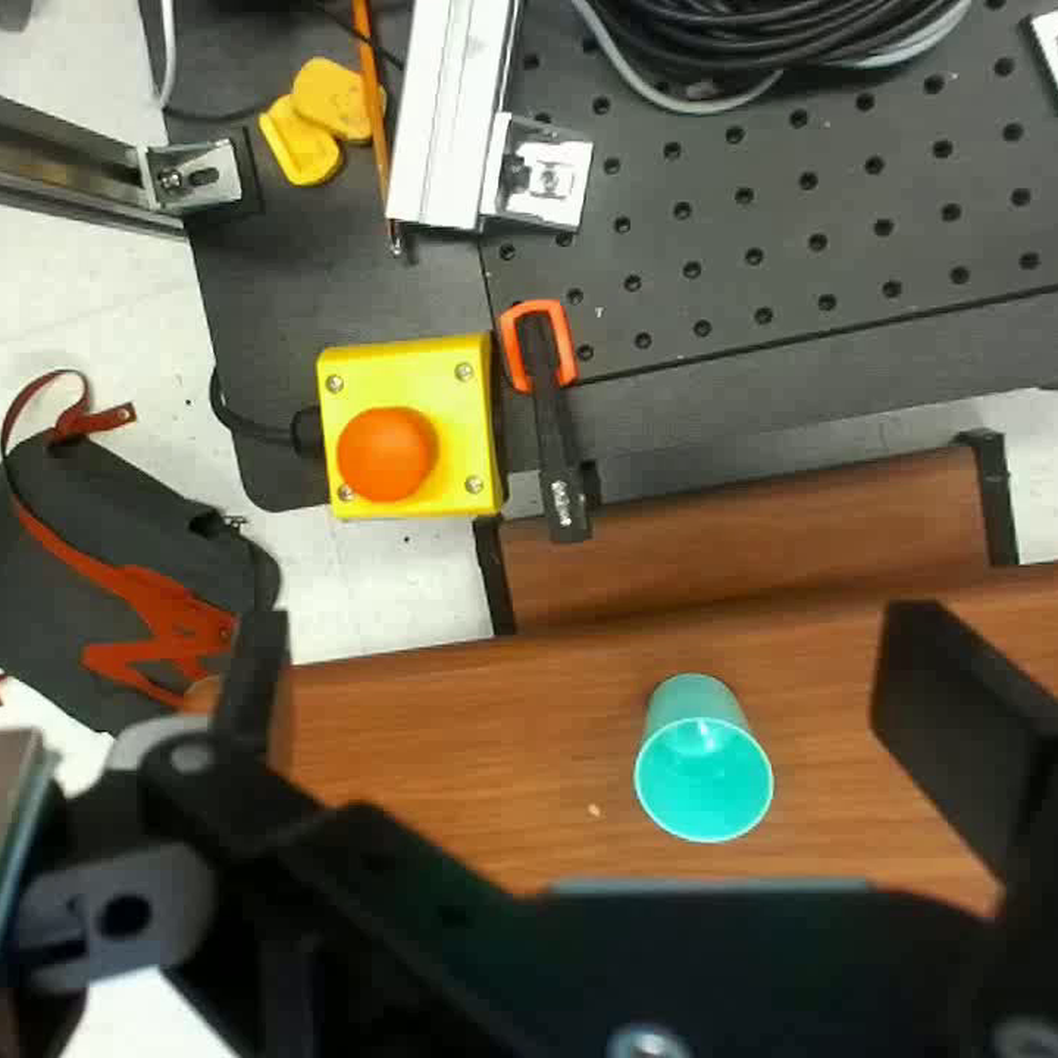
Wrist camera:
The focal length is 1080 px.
How wide is the teal cup at (704,770), so I know how far to open the claw (metres)?
0.048 m
How long is the teal cup at (704,770), as best you can tell (metres)?
0.069 m
Can you tell how far the teal cup at (704,770) is from the camera (metres)?
0.410 m
